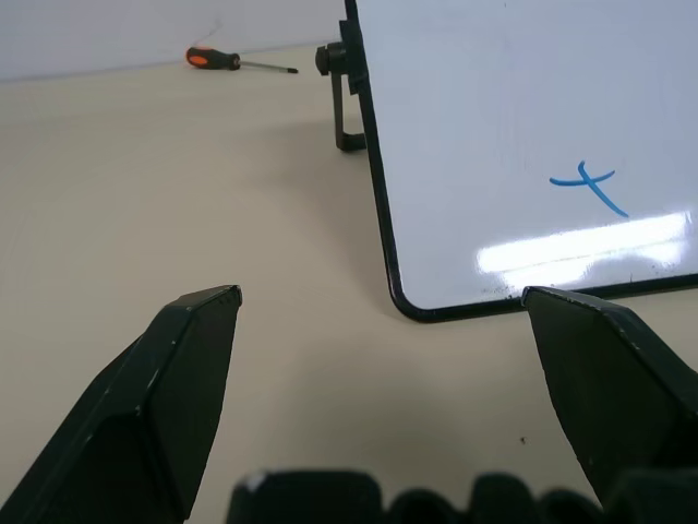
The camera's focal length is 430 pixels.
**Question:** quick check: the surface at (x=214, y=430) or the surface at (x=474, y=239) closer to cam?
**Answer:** surface at (x=214, y=430)

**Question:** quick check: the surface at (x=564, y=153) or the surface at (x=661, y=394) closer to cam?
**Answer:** surface at (x=661, y=394)

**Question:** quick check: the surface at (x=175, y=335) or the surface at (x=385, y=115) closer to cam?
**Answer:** surface at (x=175, y=335)

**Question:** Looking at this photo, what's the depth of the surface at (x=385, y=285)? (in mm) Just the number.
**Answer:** 189

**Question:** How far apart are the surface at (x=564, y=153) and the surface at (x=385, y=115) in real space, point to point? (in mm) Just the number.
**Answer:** 77

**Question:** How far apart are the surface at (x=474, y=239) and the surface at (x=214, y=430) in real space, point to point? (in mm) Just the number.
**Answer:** 123

